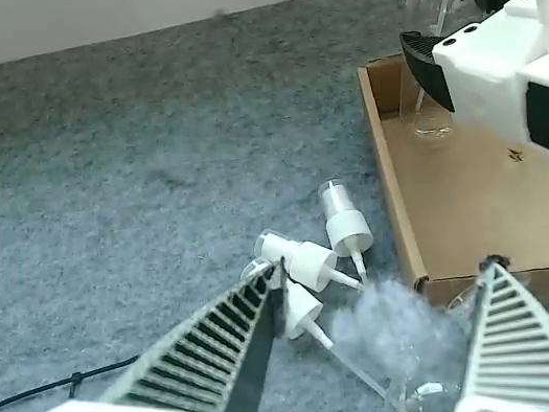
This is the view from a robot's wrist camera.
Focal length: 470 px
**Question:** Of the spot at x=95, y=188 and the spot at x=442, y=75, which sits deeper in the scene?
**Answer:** spot at x=95, y=188

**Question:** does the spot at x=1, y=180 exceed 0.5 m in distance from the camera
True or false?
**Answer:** false

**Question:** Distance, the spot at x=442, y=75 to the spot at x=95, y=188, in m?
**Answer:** 0.236

